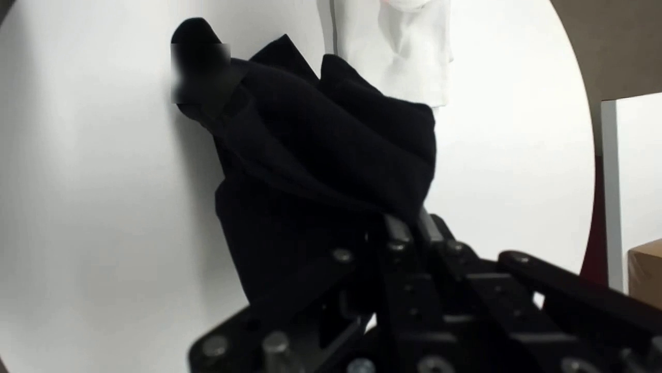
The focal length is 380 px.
Q: So how far away from us is the shirt at [331, 140] in this picture?
[A] 1.7 cm
[B] 14.4 cm
[C] 3.5 cm
[D] 7.1 cm
A: B
Q: what is distance of the table at [511, 155] to the camera
[A] 32.2 cm
[B] 17.3 cm
[C] 59.7 cm
A: C
Q: closer one? point [548, 149] / point [373, 61]
[A] point [373, 61]
[B] point [548, 149]
A: A
Q: i need the depth for point [450, 47]
[A] 53.6 cm
[B] 26.1 cm
A: A
Q: How far does point [136, 238] sit from the shirt at [331, 140]?
[A] 8.1 cm
[B] 3.8 cm
[C] 17.2 cm
[D] 36.6 cm
A: D
Q: Compute the norm of the vector from point [40, 212] to the table at [511, 155].
[A] 120.6 cm
[B] 62.5 cm
[C] 32.3 cm
[D] 232.9 cm
A: B
Q: distance from camera to point [560, 63]?
[A] 202.5 cm
[B] 111.9 cm
[C] 61.9 cm
A: C
Q: What distance separates point [560, 63] from point [530, 268]?
[A] 103.7 cm
[B] 63.3 cm
[C] 170.0 cm
A: B
